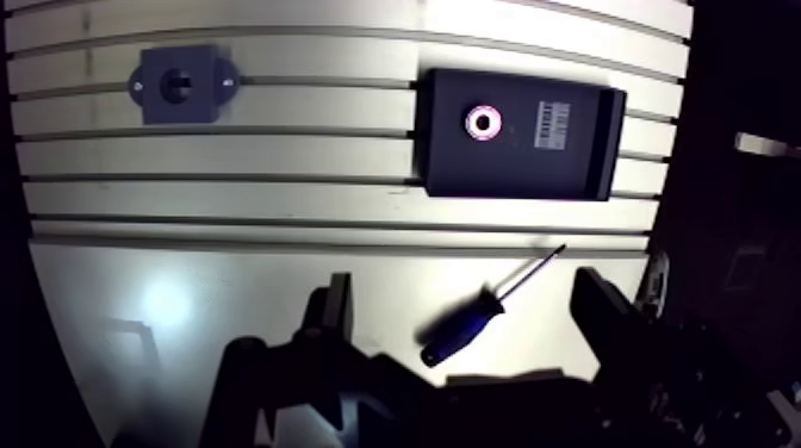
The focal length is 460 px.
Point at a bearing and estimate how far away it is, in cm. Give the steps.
Position in the image: (483, 123)
Endpoints: (483, 106), (483, 140)
Apparent size = 140 − 106 = 34 px
Physical size ≈ 3.3 cm
Distance from the camera = focal length × physical size ÷ apparent size = 460 × 3.3 ÷ 34 = 44.6 cm
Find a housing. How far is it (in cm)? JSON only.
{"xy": [179, 85], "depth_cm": 39.9}
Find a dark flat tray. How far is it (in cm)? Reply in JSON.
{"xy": [526, 167], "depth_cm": 46.7}
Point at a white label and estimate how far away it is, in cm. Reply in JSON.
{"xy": [556, 123], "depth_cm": 44.8}
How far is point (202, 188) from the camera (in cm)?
45.6
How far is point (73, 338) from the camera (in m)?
0.508
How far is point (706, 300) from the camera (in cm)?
184.9
